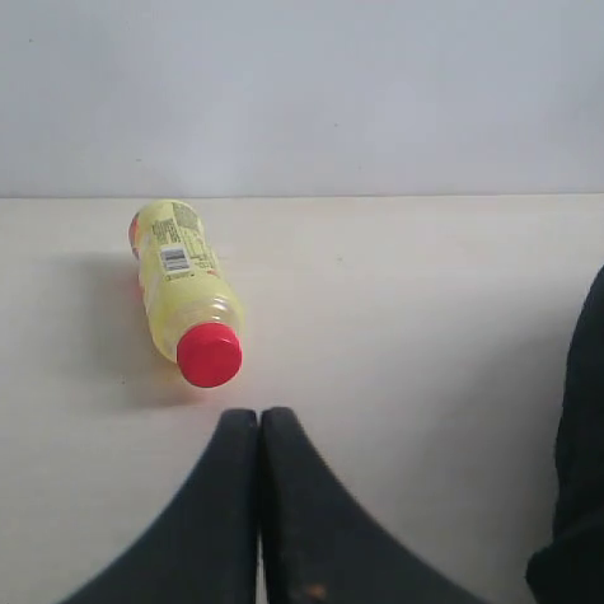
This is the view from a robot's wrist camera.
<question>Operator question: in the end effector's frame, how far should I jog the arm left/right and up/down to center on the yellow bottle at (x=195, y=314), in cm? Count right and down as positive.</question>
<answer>-3.3, 8.1</answer>
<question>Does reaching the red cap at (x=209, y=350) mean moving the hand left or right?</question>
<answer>left</answer>
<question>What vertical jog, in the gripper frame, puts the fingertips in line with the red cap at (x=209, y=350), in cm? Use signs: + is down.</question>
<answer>9.5</answer>
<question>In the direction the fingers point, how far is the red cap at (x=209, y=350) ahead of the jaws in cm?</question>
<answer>23.4</answer>
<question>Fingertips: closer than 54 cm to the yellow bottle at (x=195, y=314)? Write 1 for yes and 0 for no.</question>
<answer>1</answer>
